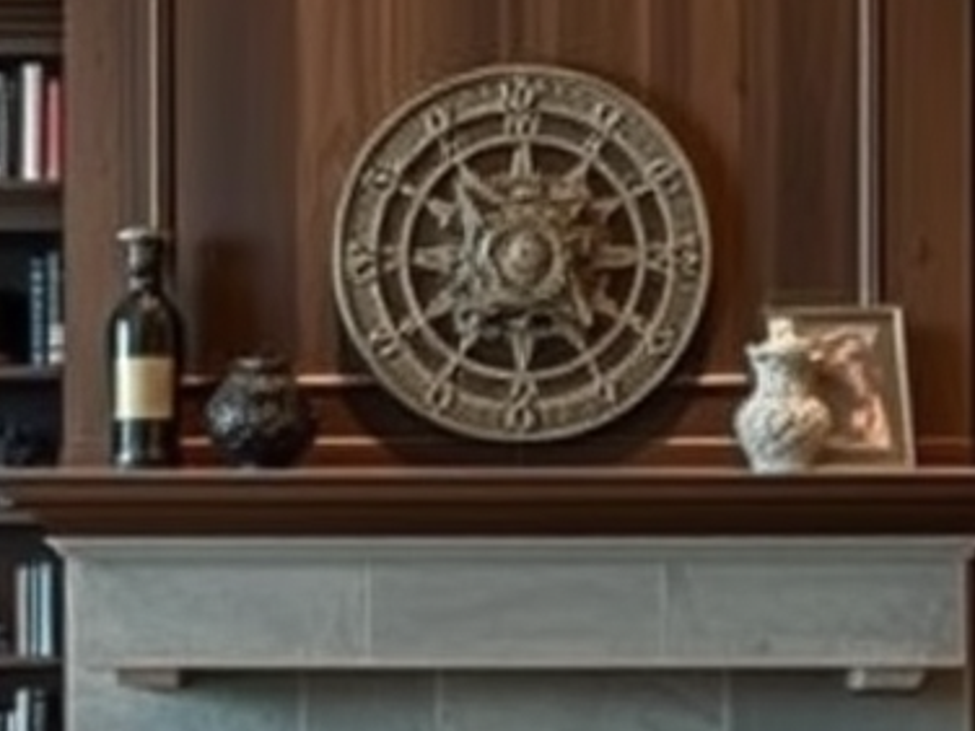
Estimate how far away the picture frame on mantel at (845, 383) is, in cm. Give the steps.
Endpoints: (841, 305), (841, 466)
Physical size ≈ 31.5 cm
Size in pixels = 466 - 305 = 161 px
Focal length ≈ 2100 px
Distance from the camera = focal length · physical size / size in pixels = 2100 · 31.5 / 161 = 410.9 cm
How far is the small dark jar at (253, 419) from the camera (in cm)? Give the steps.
Endpoints: (259, 354), (259, 469)
Physical size ≈ 22.3 cm
Size in pixels = 469 - 354 = 115 px
Distance from the camera = focal length · physical size / size in pixels = 2100 · 22.3 / 115 = 407.2 cm
